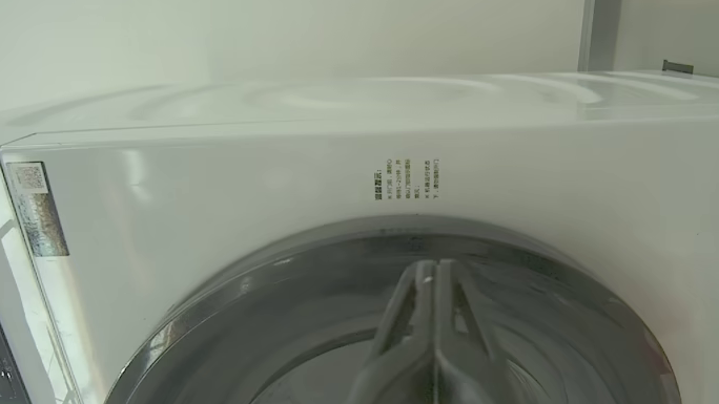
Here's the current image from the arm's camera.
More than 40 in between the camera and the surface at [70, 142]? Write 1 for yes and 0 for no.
0
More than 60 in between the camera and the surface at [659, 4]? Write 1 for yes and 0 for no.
0
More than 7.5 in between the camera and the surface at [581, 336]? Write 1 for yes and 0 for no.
1
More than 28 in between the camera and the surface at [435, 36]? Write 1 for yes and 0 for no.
1
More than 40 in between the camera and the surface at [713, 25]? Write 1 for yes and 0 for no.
0
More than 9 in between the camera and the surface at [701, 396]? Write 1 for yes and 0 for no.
1
